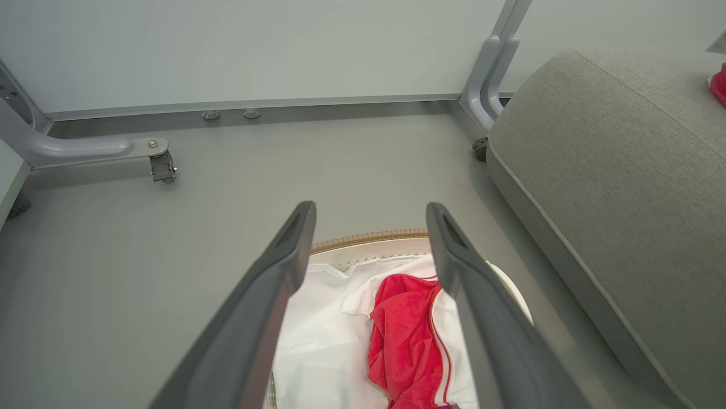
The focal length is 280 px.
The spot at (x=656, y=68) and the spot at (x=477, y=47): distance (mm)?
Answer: 370 millimeters
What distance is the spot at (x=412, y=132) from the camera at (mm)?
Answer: 740 millimeters
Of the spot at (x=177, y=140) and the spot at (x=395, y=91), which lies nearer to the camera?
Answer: the spot at (x=177, y=140)
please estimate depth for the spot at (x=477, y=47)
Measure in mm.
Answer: 659 millimeters
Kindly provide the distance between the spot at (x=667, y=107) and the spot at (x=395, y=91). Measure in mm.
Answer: 494 millimeters
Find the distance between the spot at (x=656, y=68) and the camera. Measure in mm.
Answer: 366 millimeters
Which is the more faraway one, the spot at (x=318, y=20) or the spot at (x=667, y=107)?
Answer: the spot at (x=318, y=20)
